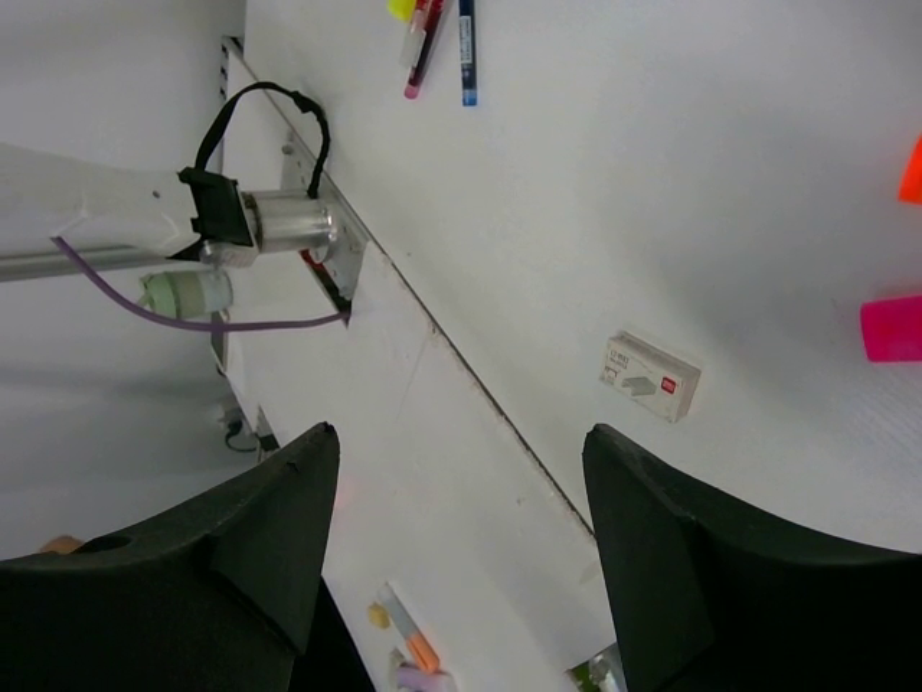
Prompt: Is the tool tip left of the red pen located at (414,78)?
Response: No.

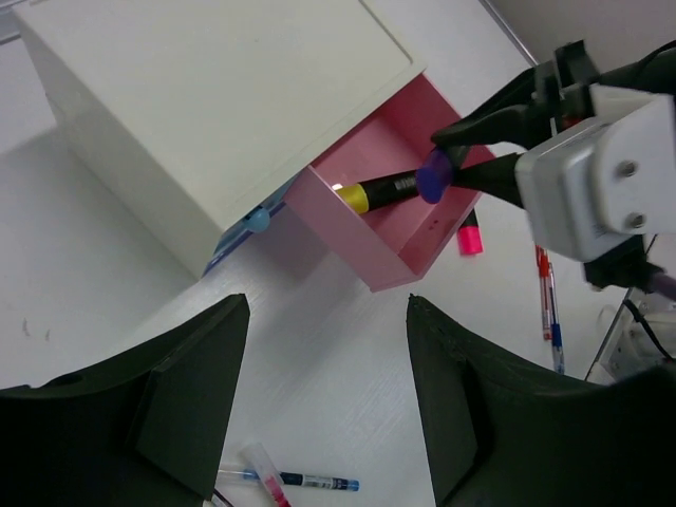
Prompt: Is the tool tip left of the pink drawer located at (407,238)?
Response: Yes.

